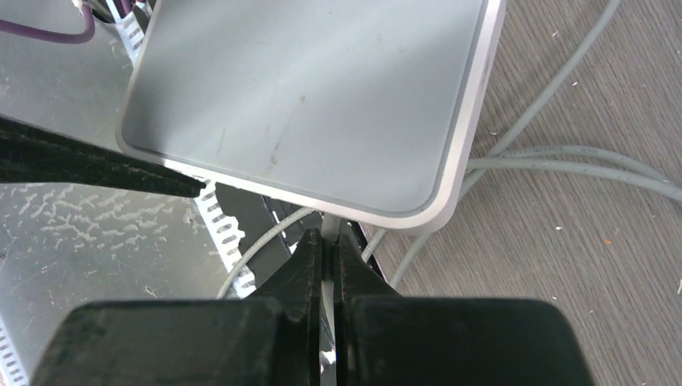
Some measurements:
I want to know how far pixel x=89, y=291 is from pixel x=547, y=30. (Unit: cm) 47.9 centimeters
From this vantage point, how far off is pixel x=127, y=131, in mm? 105 millimeters
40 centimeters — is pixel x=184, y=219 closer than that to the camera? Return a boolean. true
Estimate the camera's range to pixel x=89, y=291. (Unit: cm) 37.3 centimeters
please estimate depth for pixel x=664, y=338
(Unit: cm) 22.3 centimeters
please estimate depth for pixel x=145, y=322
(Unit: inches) 1.3 inches
